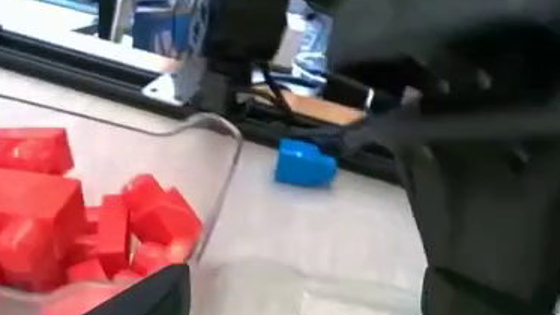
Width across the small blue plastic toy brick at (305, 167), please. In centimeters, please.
Around 5.7 cm
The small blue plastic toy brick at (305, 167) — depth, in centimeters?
Around 47.4 cm
